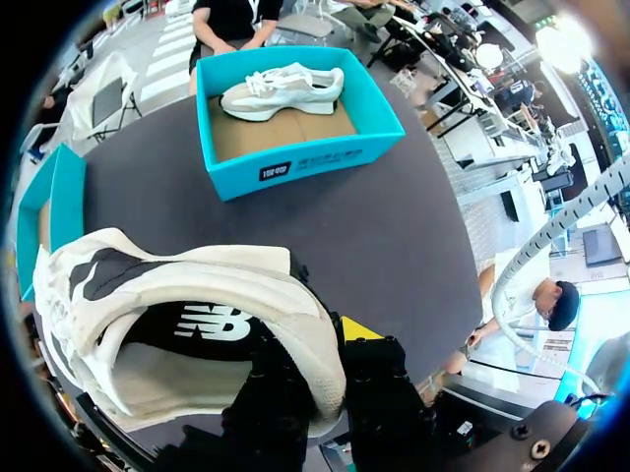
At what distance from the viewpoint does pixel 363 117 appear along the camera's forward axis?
0.44m

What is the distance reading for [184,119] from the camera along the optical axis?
13.44 inches

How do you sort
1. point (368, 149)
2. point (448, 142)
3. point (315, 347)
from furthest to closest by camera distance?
point (448, 142) > point (368, 149) > point (315, 347)

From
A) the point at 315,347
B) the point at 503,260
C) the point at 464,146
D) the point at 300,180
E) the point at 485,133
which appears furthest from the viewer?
the point at 464,146

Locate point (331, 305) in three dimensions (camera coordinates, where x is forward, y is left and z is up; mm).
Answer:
(415, -4, -131)

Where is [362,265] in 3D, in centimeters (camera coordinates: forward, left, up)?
(45.0, -7.4, -5.3)

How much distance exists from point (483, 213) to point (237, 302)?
269.6 cm

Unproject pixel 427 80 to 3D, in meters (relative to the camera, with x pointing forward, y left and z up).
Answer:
(2.042, -1.412, 2.328)

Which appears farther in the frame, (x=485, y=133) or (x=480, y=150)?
(x=480, y=150)

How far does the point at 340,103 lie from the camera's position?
0.48 metres

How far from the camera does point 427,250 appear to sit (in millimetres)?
524

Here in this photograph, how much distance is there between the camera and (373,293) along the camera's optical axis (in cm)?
45.2

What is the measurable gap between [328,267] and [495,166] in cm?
349.8

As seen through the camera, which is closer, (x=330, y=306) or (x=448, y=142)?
(x=330, y=306)

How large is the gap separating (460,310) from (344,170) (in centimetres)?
56.6

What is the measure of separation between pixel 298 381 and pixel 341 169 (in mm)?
454

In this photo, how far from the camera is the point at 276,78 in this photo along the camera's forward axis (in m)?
0.32

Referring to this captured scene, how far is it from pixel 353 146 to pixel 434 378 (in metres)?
1.98

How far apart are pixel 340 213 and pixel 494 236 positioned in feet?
8.54

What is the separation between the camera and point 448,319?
1.751 feet

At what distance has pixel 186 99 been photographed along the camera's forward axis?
0.34 m

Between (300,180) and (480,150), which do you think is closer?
(300,180)

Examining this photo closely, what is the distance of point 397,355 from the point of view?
0.251 ft
